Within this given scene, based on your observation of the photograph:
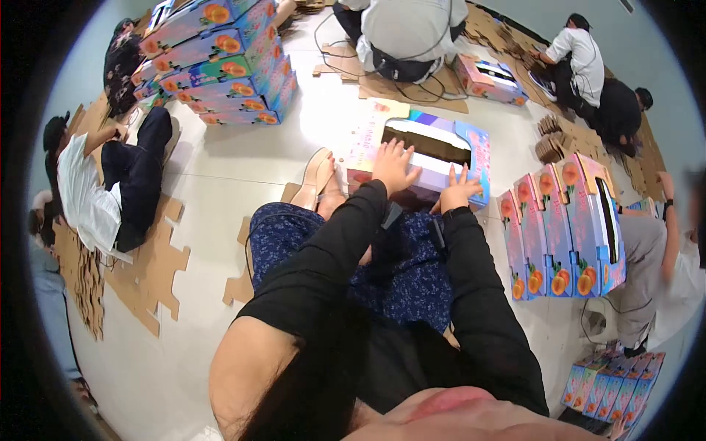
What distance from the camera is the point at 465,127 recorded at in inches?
23.61

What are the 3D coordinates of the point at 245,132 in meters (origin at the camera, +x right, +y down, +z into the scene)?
(-0.499, -0.343, 0.751)

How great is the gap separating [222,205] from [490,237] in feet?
3.212

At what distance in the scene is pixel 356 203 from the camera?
0.417 meters

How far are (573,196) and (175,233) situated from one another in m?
1.318

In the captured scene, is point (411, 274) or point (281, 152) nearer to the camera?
point (411, 274)

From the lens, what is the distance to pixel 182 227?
2.054 feet

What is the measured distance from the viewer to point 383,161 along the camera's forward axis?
0.531 m

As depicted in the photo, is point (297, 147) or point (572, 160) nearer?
point (572, 160)

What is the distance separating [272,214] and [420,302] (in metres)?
0.403

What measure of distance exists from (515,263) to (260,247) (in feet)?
2.638

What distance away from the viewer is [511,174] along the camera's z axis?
0.839m

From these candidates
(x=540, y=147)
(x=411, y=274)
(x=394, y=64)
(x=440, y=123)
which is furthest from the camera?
(x=540, y=147)

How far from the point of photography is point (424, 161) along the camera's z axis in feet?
1.877

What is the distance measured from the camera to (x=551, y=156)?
30.67 inches

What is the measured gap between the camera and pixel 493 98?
885 mm

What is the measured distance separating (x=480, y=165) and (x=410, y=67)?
1.584 feet

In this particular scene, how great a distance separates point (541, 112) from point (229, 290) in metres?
1.766

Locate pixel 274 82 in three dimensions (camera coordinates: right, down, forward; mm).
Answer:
(-342, -478, 638)

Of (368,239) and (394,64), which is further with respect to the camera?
(394,64)

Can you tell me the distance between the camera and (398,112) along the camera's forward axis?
58.2cm

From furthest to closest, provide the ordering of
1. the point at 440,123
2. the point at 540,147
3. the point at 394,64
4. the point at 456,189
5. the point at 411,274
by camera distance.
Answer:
the point at 540,147 > the point at 394,64 > the point at 440,123 > the point at 411,274 > the point at 456,189

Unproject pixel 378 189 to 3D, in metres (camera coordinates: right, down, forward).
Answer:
(0.015, -0.059, 0.468)
